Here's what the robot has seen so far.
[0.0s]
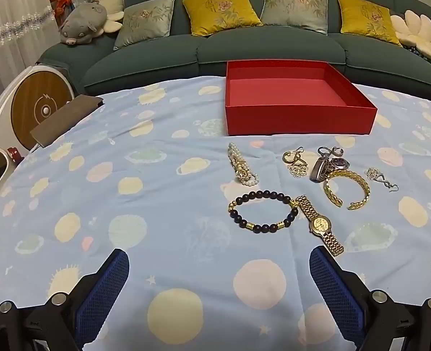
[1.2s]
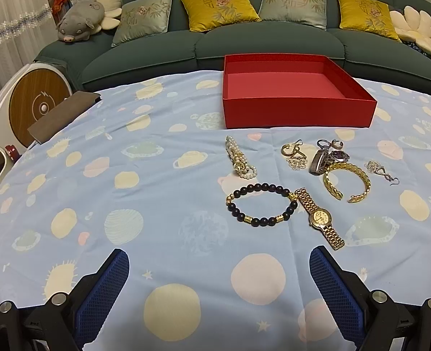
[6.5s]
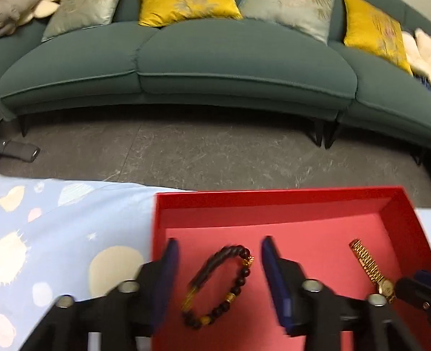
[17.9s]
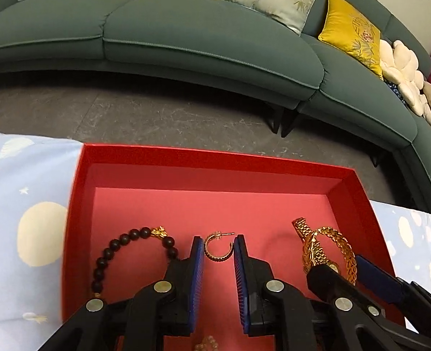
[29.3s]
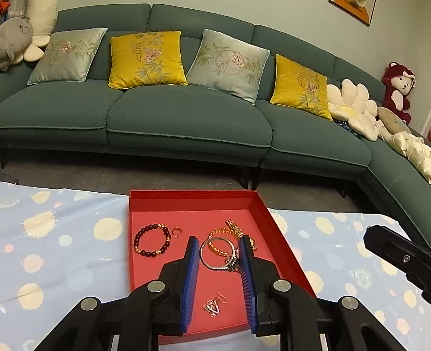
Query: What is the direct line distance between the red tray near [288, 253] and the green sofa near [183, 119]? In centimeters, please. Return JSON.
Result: {"answer_cm": 69.4}
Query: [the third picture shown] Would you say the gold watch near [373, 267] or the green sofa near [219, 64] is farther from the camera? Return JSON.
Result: {"answer": "green sofa"}
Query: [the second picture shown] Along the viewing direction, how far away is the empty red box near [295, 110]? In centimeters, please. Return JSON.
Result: {"answer_cm": 29.3}
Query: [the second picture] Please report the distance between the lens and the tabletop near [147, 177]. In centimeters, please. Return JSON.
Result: {"answer_cm": 28.1}
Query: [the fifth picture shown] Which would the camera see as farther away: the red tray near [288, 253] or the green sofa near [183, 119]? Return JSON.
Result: {"answer": "green sofa"}
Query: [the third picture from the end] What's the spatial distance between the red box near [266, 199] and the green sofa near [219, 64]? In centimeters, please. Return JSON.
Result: {"answer_cm": 53.3}
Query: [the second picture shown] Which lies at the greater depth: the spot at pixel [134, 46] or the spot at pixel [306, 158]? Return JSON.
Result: {"answer": "spot at pixel [134, 46]"}
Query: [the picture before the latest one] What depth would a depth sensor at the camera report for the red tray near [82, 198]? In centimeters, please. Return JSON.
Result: {"answer_cm": 12.0}
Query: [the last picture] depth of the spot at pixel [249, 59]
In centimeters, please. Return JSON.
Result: {"answer_cm": 116.9}
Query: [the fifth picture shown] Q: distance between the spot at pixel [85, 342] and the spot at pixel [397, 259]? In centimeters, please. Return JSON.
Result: {"answer_cm": 16.6}
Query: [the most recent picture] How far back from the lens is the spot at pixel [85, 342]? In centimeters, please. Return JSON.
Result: {"answer_cm": 4.6}
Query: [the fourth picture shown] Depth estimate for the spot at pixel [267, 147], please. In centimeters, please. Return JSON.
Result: {"answer_cm": 86.4}
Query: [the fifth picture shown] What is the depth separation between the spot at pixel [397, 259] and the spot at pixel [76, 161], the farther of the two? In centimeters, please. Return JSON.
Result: {"answer_cm": 96.7}
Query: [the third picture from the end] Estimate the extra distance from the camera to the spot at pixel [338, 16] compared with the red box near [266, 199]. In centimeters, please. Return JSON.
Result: {"answer_cm": 62.9}
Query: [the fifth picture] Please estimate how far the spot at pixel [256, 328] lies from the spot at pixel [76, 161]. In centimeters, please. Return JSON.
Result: {"answer_cm": 128.1}
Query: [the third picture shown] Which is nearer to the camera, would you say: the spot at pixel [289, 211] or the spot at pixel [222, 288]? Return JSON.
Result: {"answer": "spot at pixel [222, 288]"}
